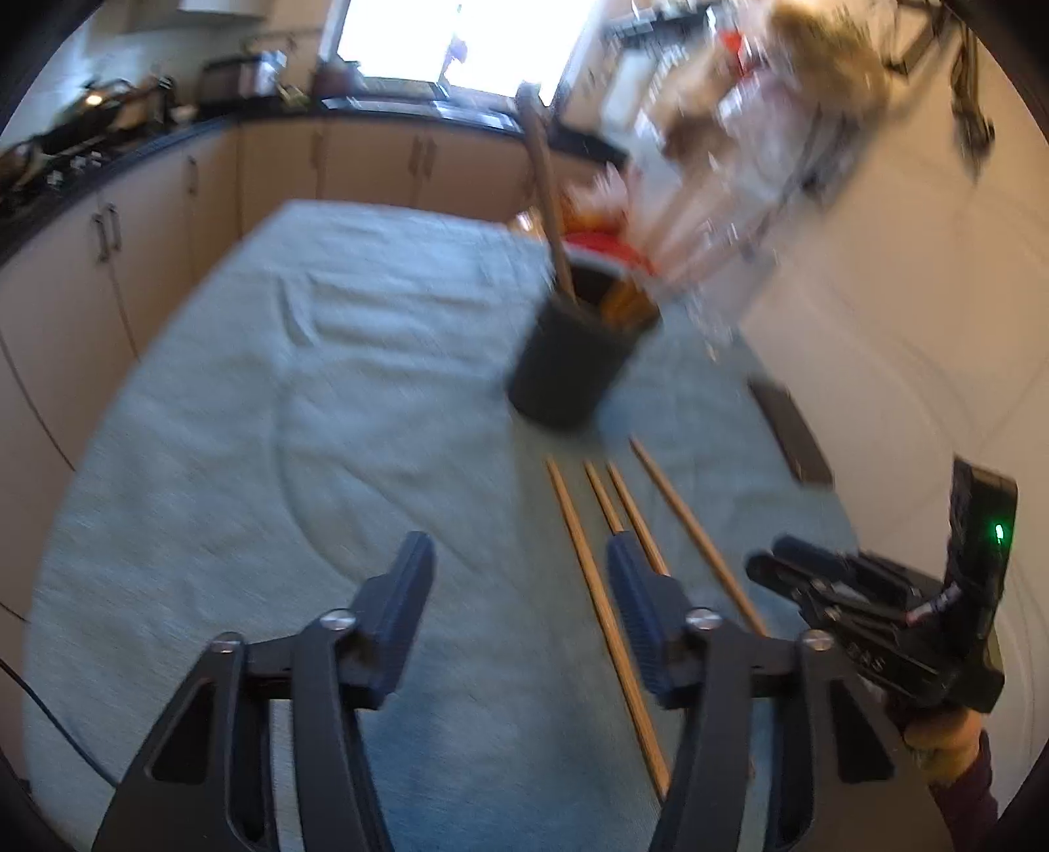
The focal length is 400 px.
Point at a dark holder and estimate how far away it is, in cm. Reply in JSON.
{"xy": [573, 356], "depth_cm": 24.4}
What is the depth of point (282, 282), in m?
0.31
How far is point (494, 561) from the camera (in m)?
0.21
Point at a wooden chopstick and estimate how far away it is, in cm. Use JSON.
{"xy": [617, 649], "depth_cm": 19.3}
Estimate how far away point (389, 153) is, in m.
1.08
